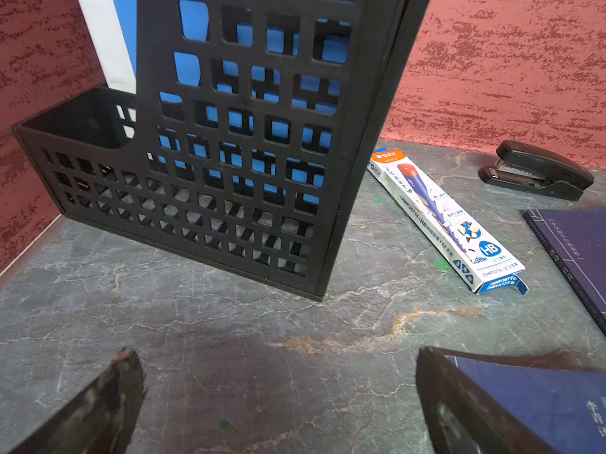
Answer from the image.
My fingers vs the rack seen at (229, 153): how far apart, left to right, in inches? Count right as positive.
-1.2
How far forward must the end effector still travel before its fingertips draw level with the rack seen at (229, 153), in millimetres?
98
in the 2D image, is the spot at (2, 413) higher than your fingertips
no
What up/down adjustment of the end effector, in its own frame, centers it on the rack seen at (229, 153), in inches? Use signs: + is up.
1.5
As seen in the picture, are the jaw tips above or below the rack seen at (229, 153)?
below
